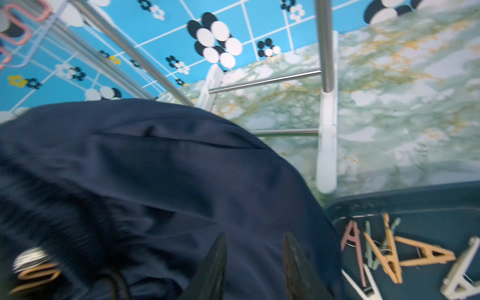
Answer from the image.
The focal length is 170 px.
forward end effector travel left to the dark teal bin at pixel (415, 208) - 11.9 cm.
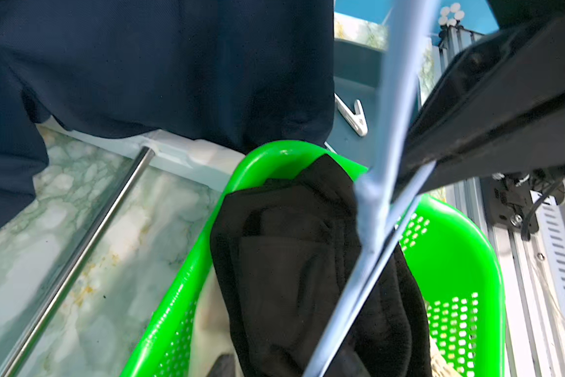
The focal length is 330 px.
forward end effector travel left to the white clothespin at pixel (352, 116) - 41.9 cm.
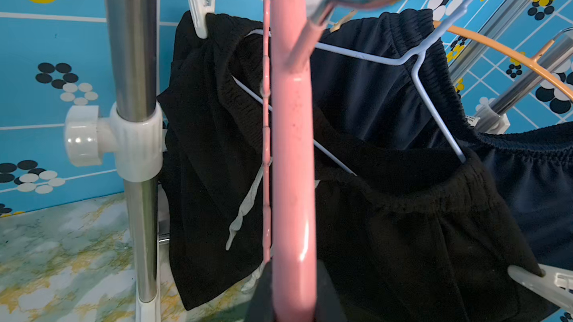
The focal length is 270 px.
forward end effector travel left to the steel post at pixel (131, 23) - 5.4 cm.
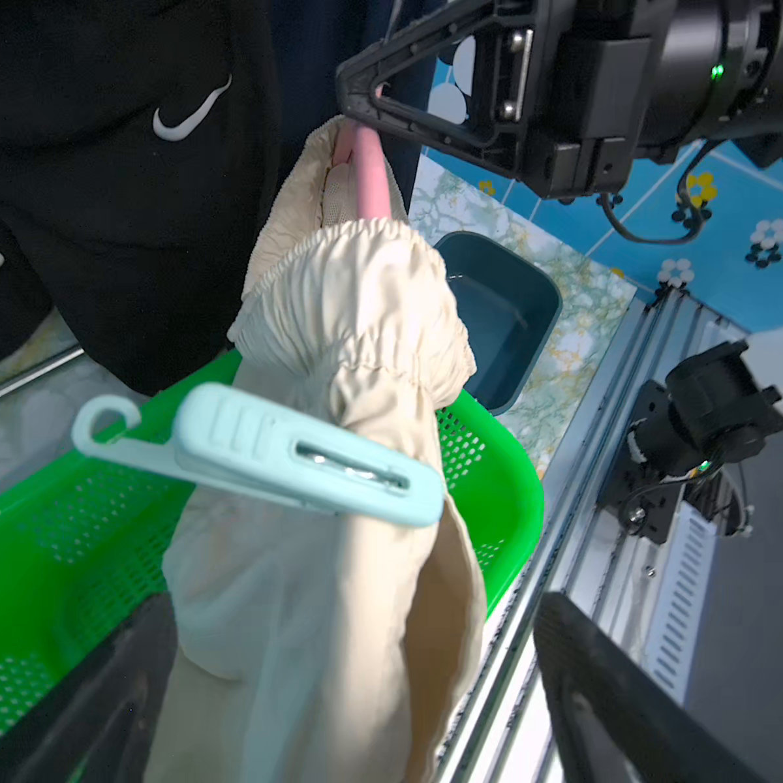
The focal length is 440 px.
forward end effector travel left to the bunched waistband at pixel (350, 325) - 4.1 cm.
